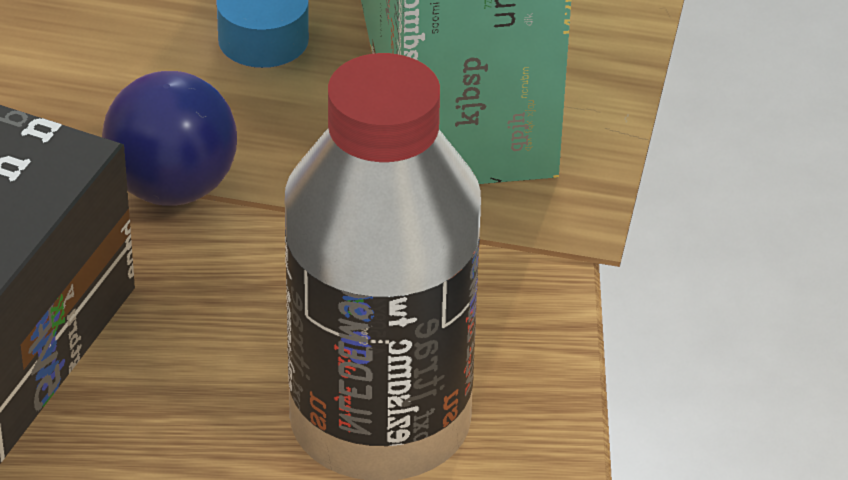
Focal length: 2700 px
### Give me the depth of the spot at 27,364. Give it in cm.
78.3

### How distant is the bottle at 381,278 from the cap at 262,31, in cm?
20.0

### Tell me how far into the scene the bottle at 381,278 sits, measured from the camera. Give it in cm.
73.0

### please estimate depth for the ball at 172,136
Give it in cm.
83.7

